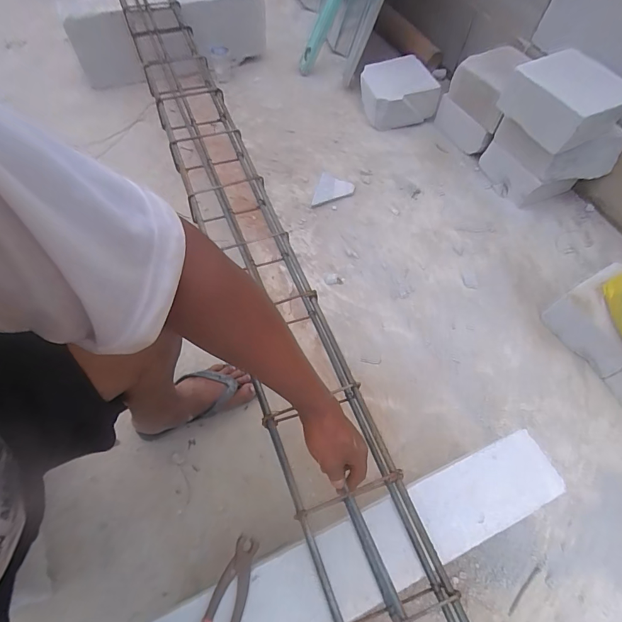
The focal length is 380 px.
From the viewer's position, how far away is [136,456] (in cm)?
72.3

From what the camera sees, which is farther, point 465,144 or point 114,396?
point 465,144

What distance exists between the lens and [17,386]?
344mm

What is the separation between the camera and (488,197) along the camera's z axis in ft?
3.878

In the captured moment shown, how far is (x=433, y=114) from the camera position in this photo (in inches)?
52.01

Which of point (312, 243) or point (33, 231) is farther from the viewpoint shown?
point (312, 243)

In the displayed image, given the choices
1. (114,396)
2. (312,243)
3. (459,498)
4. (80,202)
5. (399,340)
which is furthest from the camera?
(312,243)

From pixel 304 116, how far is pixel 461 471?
1.245 m

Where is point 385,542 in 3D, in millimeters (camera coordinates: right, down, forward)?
(102, 317, 492)

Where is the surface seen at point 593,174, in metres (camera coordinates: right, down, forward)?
(0.806, -0.382, 1.096)

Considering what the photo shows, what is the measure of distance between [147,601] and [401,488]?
499 mm

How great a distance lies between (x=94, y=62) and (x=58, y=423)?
1498 mm

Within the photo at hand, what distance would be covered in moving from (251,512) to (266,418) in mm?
298

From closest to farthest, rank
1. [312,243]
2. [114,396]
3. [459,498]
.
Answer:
[114,396]
[459,498]
[312,243]

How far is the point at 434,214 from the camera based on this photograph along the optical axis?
1112mm

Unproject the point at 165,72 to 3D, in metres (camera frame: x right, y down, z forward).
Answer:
(-0.399, -0.648, 1.071)

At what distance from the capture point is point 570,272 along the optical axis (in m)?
1.029

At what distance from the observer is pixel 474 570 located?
656 mm

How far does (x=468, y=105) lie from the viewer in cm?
119.9

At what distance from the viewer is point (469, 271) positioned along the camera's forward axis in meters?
1.024

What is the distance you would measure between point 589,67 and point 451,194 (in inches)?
15.89

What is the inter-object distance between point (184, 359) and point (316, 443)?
0.499 m

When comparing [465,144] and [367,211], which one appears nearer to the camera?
[367,211]
